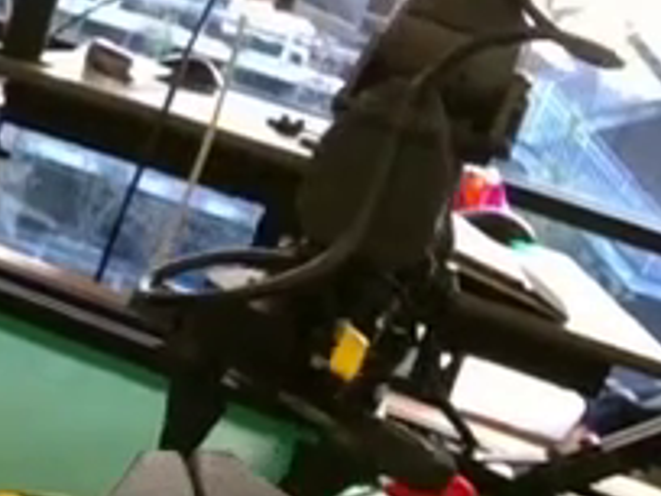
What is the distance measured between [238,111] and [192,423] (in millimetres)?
653

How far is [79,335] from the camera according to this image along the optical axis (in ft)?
2.44

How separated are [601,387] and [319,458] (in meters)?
0.60

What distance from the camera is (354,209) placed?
1.611ft

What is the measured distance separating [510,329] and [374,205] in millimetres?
599

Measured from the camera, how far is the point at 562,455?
2.457 ft

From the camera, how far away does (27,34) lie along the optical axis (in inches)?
43.63

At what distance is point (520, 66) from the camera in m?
0.52

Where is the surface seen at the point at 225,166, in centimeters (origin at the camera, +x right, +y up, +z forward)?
(-10.7, 8.0, 105.5)

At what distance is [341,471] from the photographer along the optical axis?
52.1 centimetres

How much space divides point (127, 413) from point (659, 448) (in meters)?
0.35

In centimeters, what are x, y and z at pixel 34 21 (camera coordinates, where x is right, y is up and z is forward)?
(-31.7, 24.5, 110.5)

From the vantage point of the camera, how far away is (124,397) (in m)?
0.67

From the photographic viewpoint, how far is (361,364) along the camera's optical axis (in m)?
0.51

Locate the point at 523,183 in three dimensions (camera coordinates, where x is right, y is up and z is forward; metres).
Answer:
(0.505, 0.172, 3.112)

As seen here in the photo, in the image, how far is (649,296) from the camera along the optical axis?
10.397 ft
